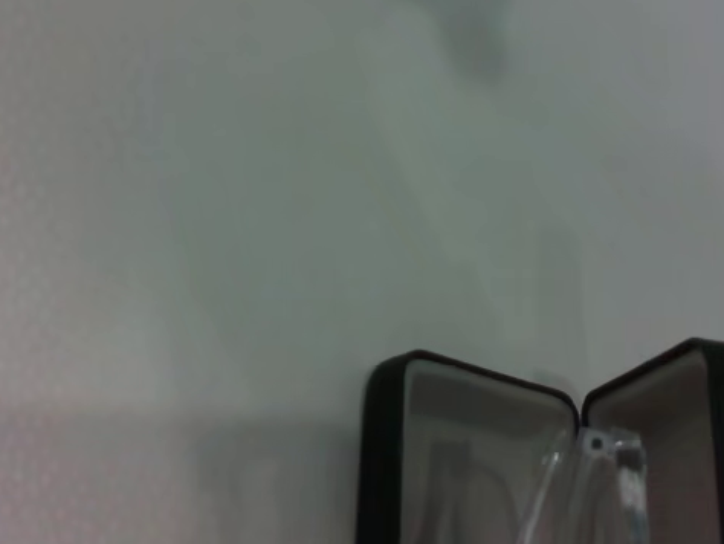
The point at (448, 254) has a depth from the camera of 24 centimetres.
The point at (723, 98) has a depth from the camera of 36 centimetres.
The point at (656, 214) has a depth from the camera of 31 centimetres.
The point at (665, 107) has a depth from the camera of 33 centimetres.
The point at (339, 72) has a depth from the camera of 23 centimetres.
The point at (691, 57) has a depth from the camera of 35 centimetres.
